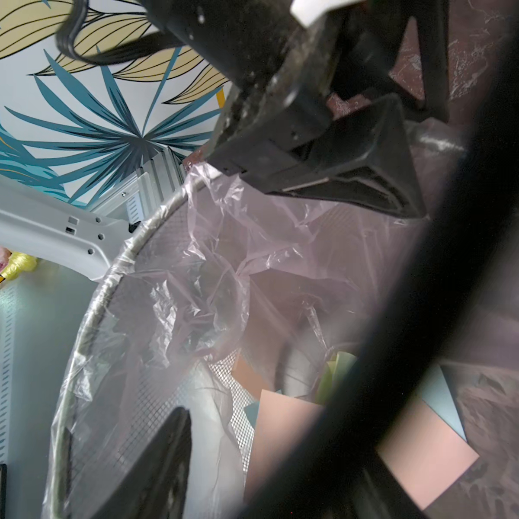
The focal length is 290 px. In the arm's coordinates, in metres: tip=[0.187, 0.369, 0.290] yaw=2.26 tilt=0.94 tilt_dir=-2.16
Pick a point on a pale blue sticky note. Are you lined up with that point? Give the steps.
Pale blue sticky note: pixel (434, 392)
Spot straight below the gripper: (349, 404)
Offset right in the image ≈ 0.072 m
Offset up in the image ≈ 0.010 m
Image right, in the arm's axes = (cos(yaw), sin(yaw)) = (cos(2.26), sin(2.26)) = (-0.636, 0.772)
Image up, in the arm's axes = (-sin(yaw), cos(yaw)) = (-0.772, -0.636)
Move = offset right × image right + offset up × image up = 0.072 × (-0.636, 0.772) + 0.010 × (-0.772, -0.636) = (-0.054, 0.049) m
Goal = tip + move = (0.187, 0.369) + (-0.054, 0.049) = (0.133, 0.418) m
Length of the move = √((-0.054)² + 0.049²) = 0.073 m
Lined up (within 0.02 m)? 0.073 ≥ 0.02, so no
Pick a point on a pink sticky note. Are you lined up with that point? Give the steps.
Pink sticky note: pixel (425, 455)
Spot straight below the gripper: (349, 404)
Offset right in the image ≈ 0.059 m
Offset up in the image ≈ -0.026 m
Image right, in the arm's axes = (cos(yaw), sin(yaw)) = (cos(2.26), sin(2.26)) = (-0.636, 0.772)
Image up, in the arm's axes = (-sin(yaw), cos(yaw)) = (-0.772, -0.636)
Move = offset right × image right + offset up × image up = 0.059 × (-0.636, 0.772) + (-0.026) × (-0.772, -0.636) = (-0.017, 0.062) m
Goal = tip + move = (0.187, 0.369) + (-0.017, 0.062) = (0.170, 0.431) m
Length of the move = √((-0.017)² + 0.062²) = 0.064 m
Lined up (within 0.02 m)? 0.064 ≥ 0.02, so no
